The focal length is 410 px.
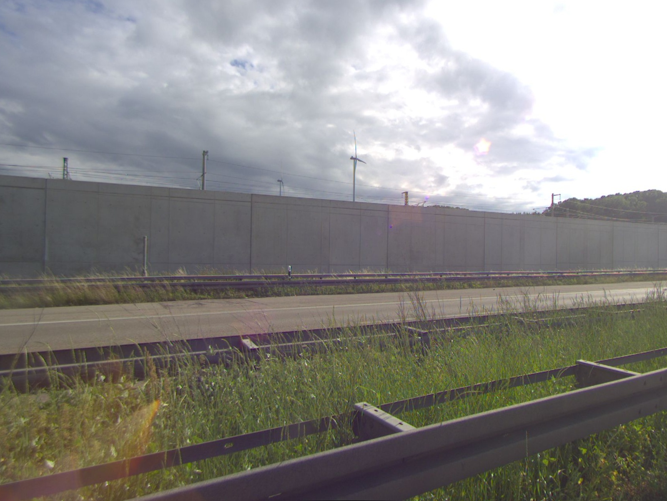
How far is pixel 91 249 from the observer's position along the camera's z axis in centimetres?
2110

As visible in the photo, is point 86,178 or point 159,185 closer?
point 86,178

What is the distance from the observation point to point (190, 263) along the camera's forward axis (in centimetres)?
2325

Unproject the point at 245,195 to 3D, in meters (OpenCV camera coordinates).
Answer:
(-5.19, -3.13, 24.71)

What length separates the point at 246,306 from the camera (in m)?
13.4

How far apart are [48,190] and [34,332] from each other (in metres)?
14.7

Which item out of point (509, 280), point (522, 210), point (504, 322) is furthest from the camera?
point (522, 210)

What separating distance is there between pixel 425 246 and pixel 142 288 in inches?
819

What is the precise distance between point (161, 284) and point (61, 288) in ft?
10.9

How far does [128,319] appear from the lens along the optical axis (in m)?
10.3

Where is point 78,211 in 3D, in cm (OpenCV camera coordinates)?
(-1259, -188, 2085)

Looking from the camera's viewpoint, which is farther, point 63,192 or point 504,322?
point 63,192

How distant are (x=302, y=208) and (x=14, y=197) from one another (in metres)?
14.5

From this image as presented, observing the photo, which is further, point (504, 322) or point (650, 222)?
point (650, 222)

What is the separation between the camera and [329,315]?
35.9ft

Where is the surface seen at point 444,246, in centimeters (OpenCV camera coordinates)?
(879, -33, 3222)

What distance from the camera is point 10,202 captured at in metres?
19.6

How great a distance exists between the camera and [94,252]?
69.4ft

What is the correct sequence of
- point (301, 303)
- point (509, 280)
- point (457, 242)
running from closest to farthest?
1. point (301, 303)
2. point (509, 280)
3. point (457, 242)

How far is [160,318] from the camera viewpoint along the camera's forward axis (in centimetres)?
1051

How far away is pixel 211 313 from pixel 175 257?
41.7 feet

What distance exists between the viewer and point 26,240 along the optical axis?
65.3ft

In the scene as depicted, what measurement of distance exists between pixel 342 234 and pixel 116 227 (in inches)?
524
